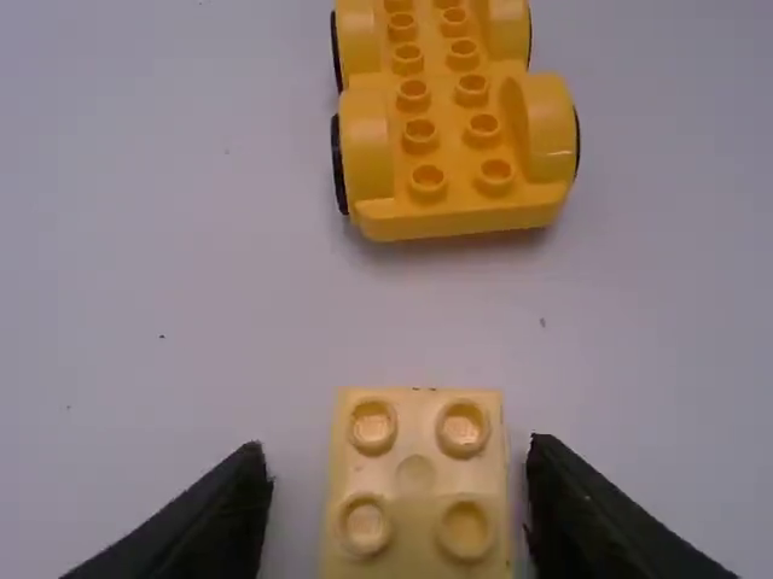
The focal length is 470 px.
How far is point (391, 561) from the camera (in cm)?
7.8
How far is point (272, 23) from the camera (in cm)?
18.5
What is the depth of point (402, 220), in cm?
11.4
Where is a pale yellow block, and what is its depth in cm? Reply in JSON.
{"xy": [414, 519], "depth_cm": 8.0}
